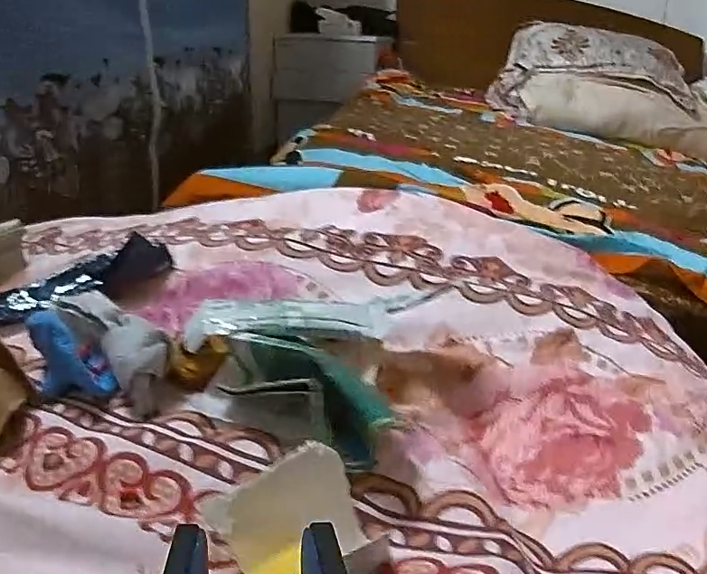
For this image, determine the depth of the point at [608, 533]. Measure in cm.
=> 15.4 cm.
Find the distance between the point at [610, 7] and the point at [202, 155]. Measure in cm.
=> 198.2 cm.
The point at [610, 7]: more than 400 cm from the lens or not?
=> No.
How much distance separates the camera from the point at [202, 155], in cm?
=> 158.8 cm.
